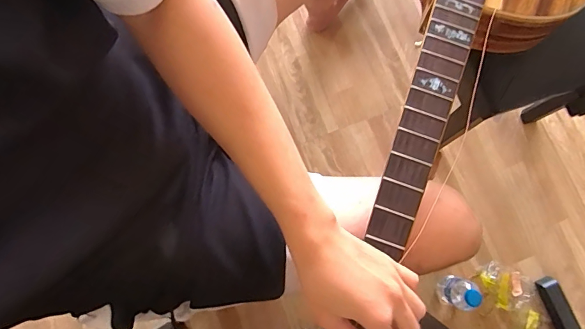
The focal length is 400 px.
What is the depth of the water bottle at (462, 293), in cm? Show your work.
Edges: (437, 284), (482, 302)
Real size ≈ 10.3 cm
Size in pixels = √((482 - 437)² + (302 - 284)²) = 48 px
Depth = focal length · real size / size in pixels = 400 · 10.3 / 48 = 85.8 cm
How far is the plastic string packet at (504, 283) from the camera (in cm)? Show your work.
Edges: (475, 277), (533, 299)
Real size ≈ 14.4 cm
Size in pixels = √((533 - 475)² + (299 - 277)²) = 62 px
Depth = focal length · real size / size in pixels = 400 · 14.4 / 62 = 92.9 cm
